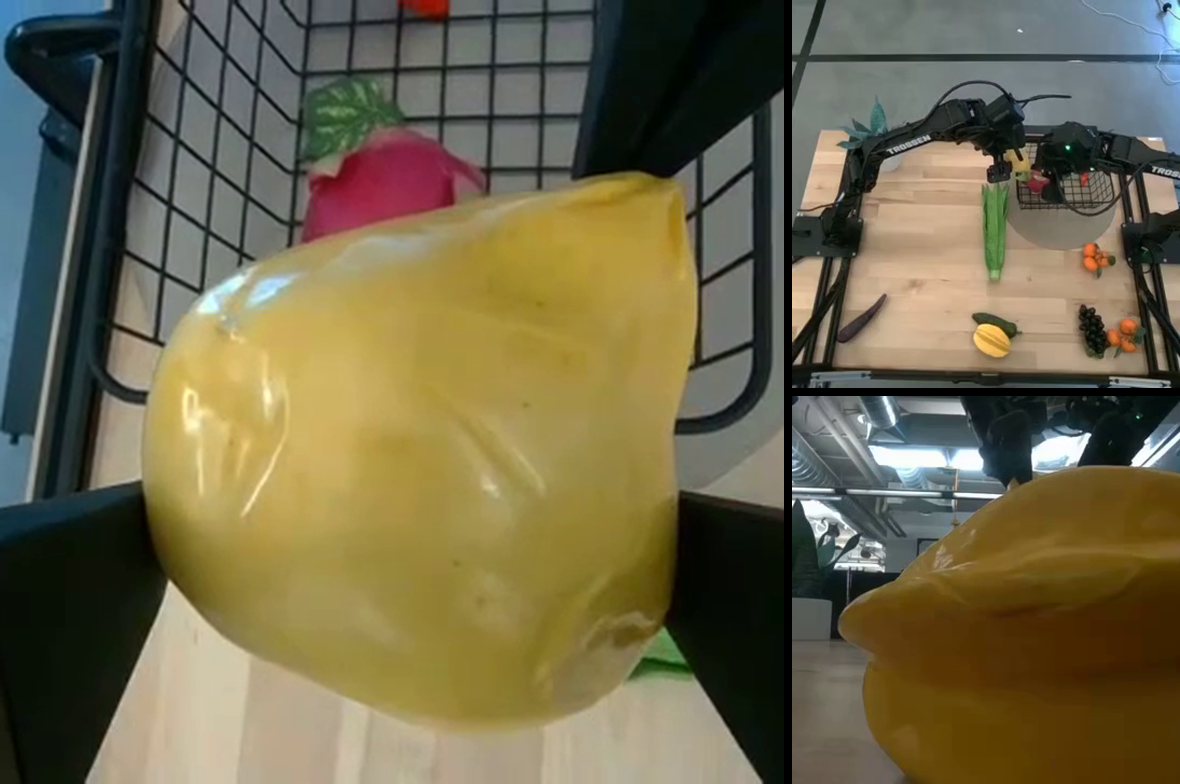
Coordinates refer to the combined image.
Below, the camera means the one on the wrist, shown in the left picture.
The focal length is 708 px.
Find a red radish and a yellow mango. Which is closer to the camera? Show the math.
Red radish: pixel (389, 180), depth ≈ 27.0 cm
Yellow mango: pixel (408, 436), depth ≈ 8.0 cm
Compare the depths: 8.0 < 27.0
Closer to the camera: yellow mango
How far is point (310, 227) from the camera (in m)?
0.283
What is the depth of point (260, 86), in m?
0.394
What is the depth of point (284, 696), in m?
0.343
